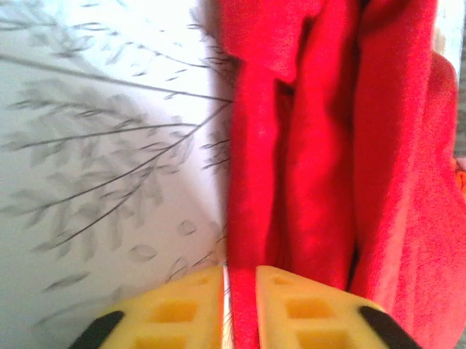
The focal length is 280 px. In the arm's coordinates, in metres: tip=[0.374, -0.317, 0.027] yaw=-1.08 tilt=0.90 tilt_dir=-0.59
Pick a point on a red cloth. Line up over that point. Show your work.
Red cloth: at (345, 113)
Going straight down, the gripper lands at: (236, 276)
Error right in the image ≈ 0.024 m
Error up in the image ≈ 0.053 m
Image right, in the arm's axes = (cos(yaw), sin(yaw)) = (cos(-1.08), sin(-1.08)) = (0.471, -0.882)
Image up, in the arm's axes = (-sin(yaw), cos(yaw)) = (0.882, 0.471)
Move = error right × image right + error up × image up = 0.024 × (0.471, -0.882) + 0.053 × (0.882, 0.471) = (0.058, 0.004) m
Goal = tip + move = (0.374, -0.317) + (0.058, 0.004) = (0.432, -0.313) m
Length of the move = √(0.058² + 0.004²) = 0.058 m
Already lined up (within 0.02 m)? 0.058 ≥ 0.02, so no
